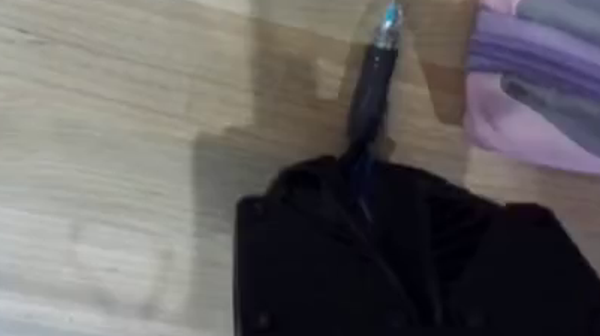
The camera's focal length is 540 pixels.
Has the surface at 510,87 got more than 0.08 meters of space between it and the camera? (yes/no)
yes
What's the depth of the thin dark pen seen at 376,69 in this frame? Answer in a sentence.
The camera sees the thin dark pen seen at 376,69 at a depth of 0.196 meters.
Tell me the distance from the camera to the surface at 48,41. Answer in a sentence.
The range from the camera to the surface at 48,41 is 0.174 meters.
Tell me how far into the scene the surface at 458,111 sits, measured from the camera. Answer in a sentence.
The distance from the camera to the surface at 458,111 comes out to 0.215 meters.
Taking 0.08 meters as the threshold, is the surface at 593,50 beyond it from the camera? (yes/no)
yes
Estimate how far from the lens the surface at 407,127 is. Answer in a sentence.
The distance from the camera to the surface at 407,127 comes out to 0.214 meters.
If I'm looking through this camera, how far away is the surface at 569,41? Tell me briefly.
The scene depth at the surface at 569,41 is 0.156 meters.
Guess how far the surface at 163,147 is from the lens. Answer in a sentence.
From the viewpoint of this photo, the surface at 163,147 is 0.198 meters away.
